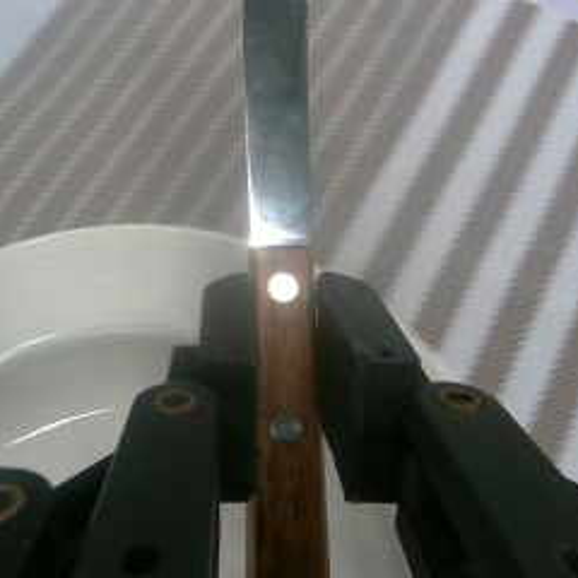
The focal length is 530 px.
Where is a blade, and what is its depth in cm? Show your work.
Pixel: (266, 157)
Endpoints: (246, 123), (306, 122)
Span in pixels = √((306 - 246)² + (123 - 122)²) = 60 px
True span ≈ 1.1 cm
Distance from the camera = focal length · true span / span in pixels = 530 · 1.1 / 60 = 9.7 cm
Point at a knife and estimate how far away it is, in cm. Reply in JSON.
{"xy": [285, 518], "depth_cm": 8.4}
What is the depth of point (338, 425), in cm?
8.1
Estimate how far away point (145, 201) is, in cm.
18.9
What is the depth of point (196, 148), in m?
0.20
